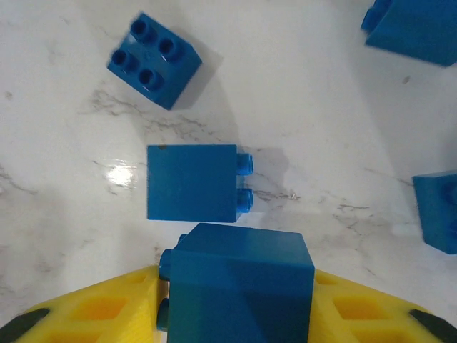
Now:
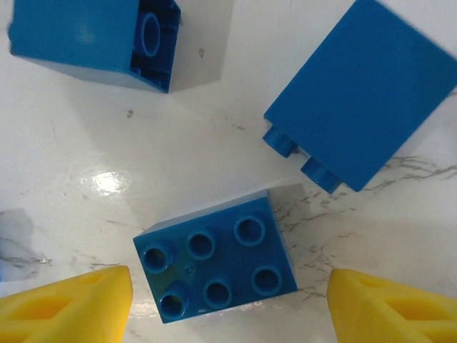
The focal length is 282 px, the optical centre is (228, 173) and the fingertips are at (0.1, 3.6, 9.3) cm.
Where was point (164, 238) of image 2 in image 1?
out of view
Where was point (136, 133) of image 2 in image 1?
[408, 98]
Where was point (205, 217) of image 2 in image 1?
out of view
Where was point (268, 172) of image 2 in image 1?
out of view
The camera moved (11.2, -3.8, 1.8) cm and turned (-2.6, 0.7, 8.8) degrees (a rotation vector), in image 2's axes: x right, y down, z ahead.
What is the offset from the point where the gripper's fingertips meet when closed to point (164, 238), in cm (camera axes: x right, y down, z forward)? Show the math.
Same point in image 1: out of view, so can't triangulate
Depth ≈ 9.1 cm
Right of the camera = (x - centre x) * depth / focal length = (164 - 228) * 9.1 / 282 = -2.1 cm
Down from the camera = (y - centre y) * depth / focal length = (238 - 173) * 9.1 / 282 = 2.1 cm
Offset = (right, down, depth) - fingertips = (-2.1, 2.1, 9.1) - (0.1, 3.6, 9.3) = (-2.2, -1.5, -0.2) cm
Between the fingers? maybe
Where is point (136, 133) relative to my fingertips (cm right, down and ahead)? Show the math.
Same point in image 1: (408, 98)
Lens distortion: small
Without the rotation = (408, 98) rotated by (2.6, -0.7, -8.8) degrees = (391, 58)
Disparity in x = 391 - 136 = 255 px
Pixels from centre = 391 - 228 = 163 px
Depth = (focal length * move right - pixels from centre * move ahead) / disparity = (282 * 11.2 - 163 * 1.8) / 255 = (3158.4 - 293.4) / 255 = 2865 / 255 = 11.2 cm
Right of the camera = (x - centre x) * depth / focal length = (136 - 228) * 11.2 / 282 = -3.7 cm
Down from the camera = (y - centre y) * depth / focal length = (133 - 173) * 11.2 / 282 = -1.6 cm
Offset = (right, down, depth) - fingertips = (-3.7, -1.6, 11.2) - (0.1, 3.6, 9.3) = (-3.8, -5.2, 1.9) cm
Between the fingers? no
